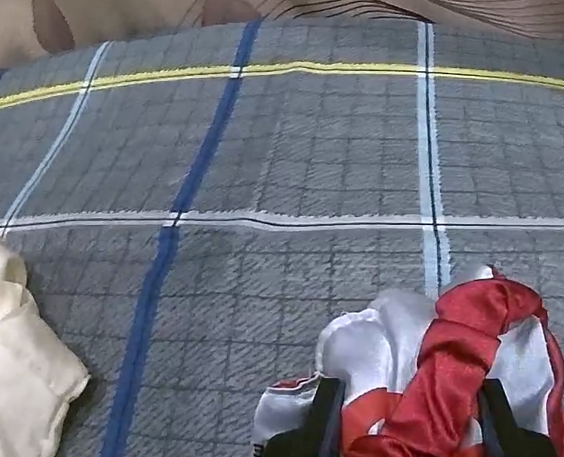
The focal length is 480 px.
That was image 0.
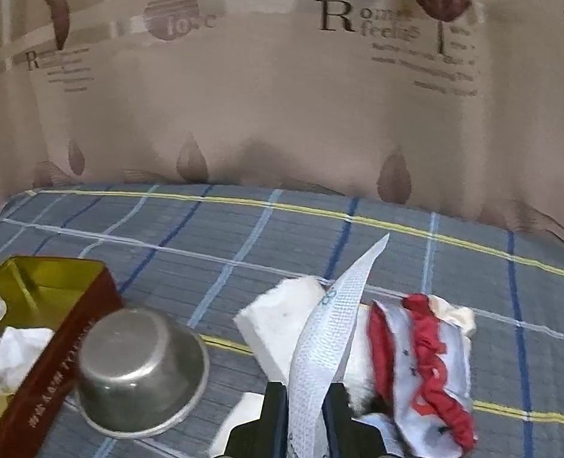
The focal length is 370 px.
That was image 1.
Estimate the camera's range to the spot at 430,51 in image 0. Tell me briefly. It's roughly 9.9 inches from the lens.
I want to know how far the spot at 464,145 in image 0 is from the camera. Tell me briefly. About 7.9 inches from the camera.
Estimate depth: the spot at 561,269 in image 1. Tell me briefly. Depth: 14.2 inches.
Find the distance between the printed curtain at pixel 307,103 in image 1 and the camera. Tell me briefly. 17.2 inches or so.
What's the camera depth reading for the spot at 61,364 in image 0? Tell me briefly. About 5.5 inches.
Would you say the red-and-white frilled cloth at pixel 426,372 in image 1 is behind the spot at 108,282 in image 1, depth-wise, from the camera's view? no
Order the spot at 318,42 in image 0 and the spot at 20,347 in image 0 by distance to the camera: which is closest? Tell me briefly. The spot at 20,347 in image 0.
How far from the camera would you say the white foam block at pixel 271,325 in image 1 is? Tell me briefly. Approximately 9.9 inches.
